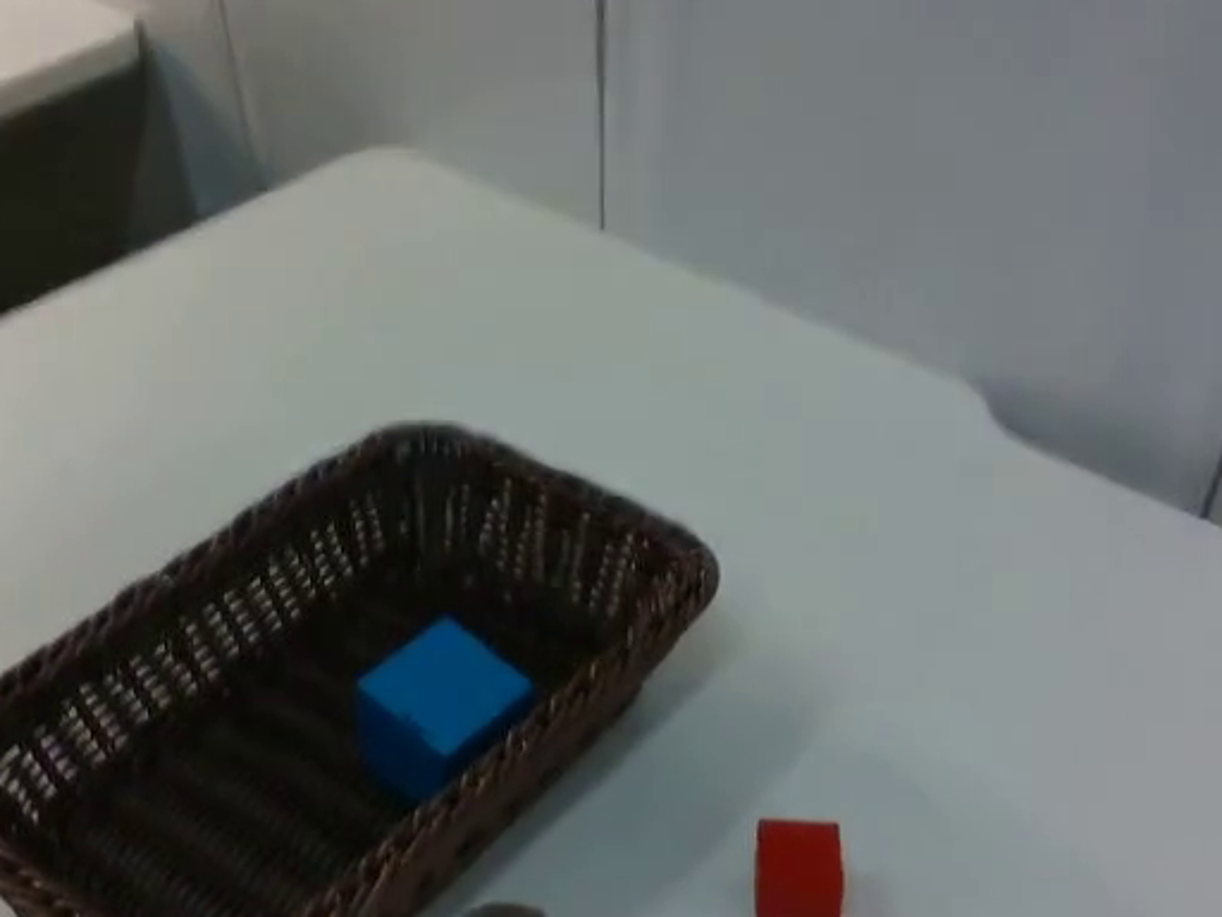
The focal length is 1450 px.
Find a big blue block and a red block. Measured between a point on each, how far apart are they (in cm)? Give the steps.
Big blue block: pixel (435, 703), depth ~ 54.2 cm
Red block: pixel (800, 870), depth ~ 52.0 cm
Difference in the image plane ~ 14.3 cm
Depth difference = 54.2 - 52.0 = 2.2 cm
Distance = sqrt(difference in the image plane**2 + depth difference**2) = sqrt(14.3**2 + 2.2**2) = 14.5 cm
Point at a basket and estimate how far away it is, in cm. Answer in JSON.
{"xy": [158, 789], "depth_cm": 59.2}
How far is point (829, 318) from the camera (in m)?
0.83
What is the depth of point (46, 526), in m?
0.74
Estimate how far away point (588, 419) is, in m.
0.78
